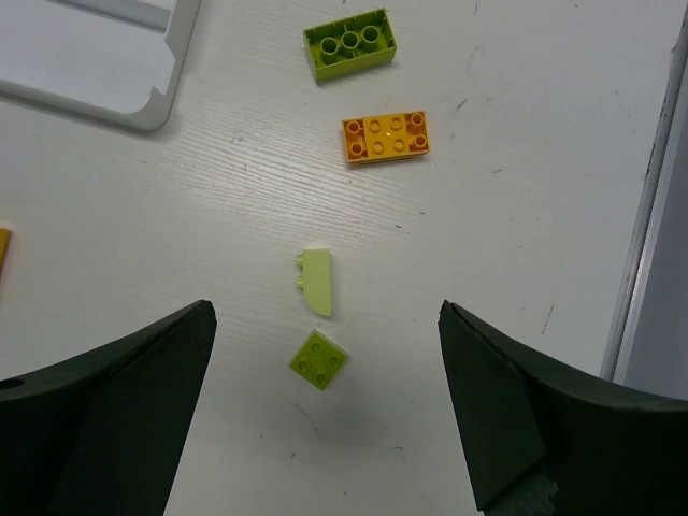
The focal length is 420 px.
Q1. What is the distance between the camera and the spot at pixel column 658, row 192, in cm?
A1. Close to 34.7 cm.

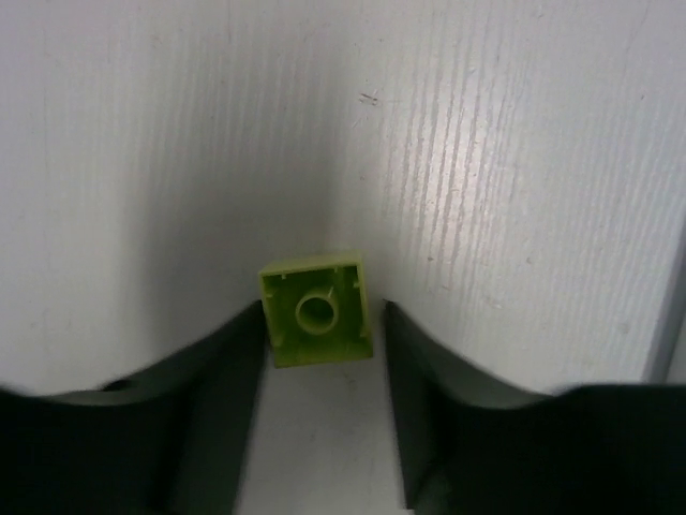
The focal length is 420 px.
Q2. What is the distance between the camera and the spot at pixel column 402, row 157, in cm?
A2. Close to 14.0 cm.

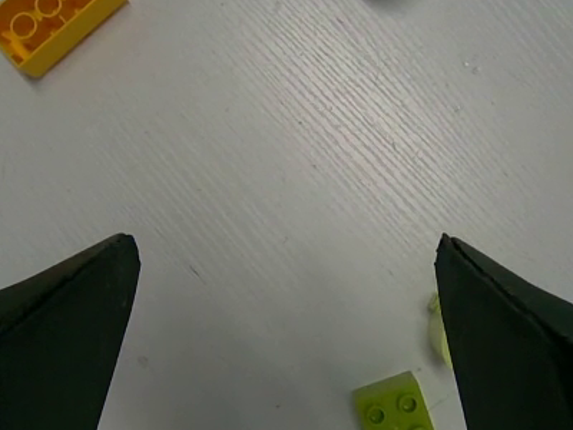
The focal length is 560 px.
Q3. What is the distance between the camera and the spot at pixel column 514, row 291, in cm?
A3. Close to 10.5 cm.

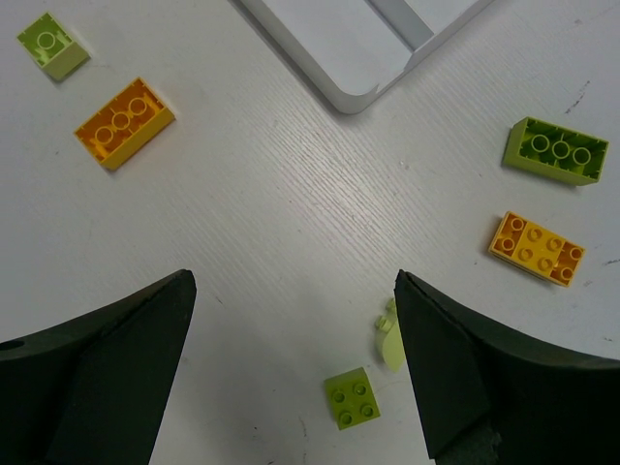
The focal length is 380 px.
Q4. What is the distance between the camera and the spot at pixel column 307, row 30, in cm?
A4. Close to 29.7 cm.

